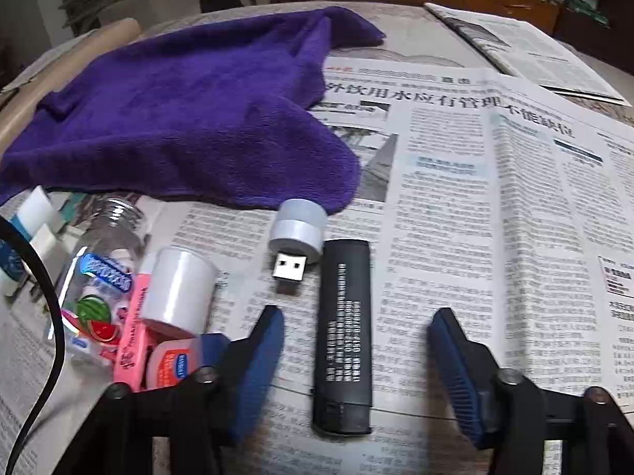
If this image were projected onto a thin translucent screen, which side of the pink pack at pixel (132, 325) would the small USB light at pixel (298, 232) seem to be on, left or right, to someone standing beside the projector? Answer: right
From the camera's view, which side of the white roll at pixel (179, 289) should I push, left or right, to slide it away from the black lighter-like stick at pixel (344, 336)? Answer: right
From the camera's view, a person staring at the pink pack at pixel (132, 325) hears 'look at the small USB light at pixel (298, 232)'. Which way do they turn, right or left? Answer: right
